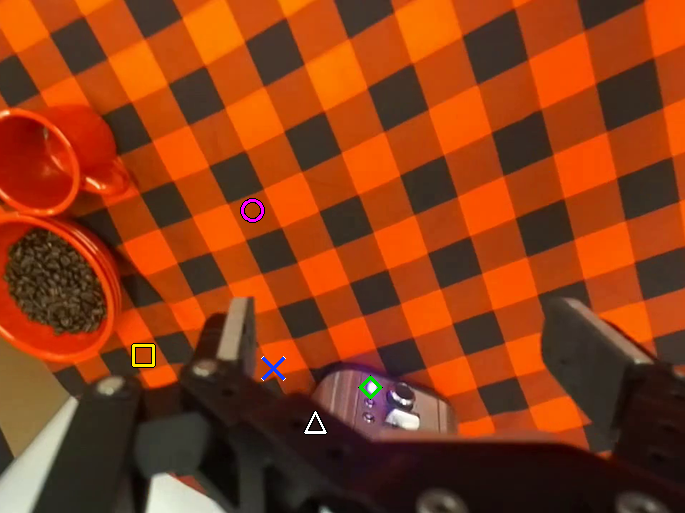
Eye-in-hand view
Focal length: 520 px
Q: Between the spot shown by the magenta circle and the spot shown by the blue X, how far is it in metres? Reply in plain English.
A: The distance is about 0.182 m.
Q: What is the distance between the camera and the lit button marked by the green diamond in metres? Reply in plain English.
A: Approximately 0.509 m.
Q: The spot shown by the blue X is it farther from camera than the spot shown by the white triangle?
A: yes
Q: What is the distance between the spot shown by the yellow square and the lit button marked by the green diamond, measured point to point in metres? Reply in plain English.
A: Estimated: 0.267 m.
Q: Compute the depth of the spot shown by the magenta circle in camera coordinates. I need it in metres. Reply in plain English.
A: Roughly 0.492 m from the viewpoint.
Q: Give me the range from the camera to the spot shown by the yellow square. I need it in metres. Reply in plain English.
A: Roughly 0.584 m from the viewpoint.
